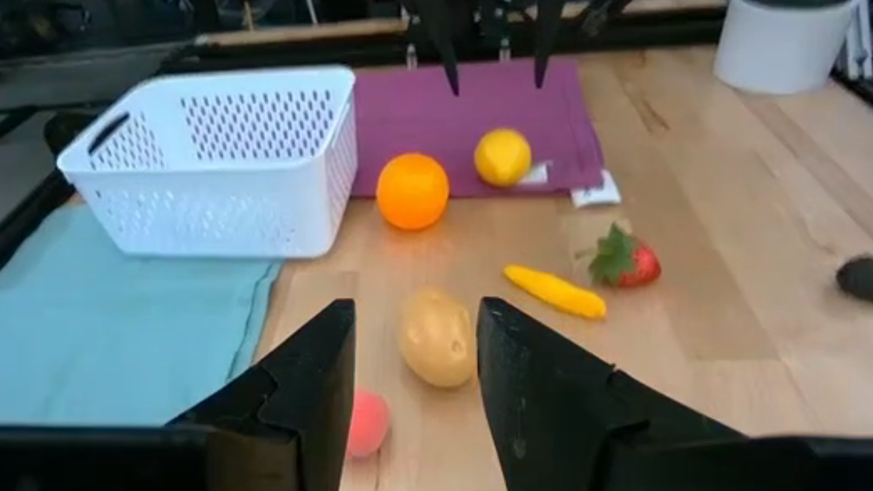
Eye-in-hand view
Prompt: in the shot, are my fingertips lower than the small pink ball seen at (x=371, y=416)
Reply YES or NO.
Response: NO.

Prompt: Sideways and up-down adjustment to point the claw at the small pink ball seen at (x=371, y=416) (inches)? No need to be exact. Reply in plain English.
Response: The in-plane displacement between the gripper axis and the small pink ball seen at (x=371, y=416) amounts to 0 in to the left and 5 in down.

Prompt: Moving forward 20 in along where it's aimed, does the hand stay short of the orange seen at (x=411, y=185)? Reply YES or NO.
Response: NO.

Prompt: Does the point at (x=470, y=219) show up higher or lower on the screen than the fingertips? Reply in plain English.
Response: In the shot, the point at (x=470, y=219) appears higher than the fingertips.

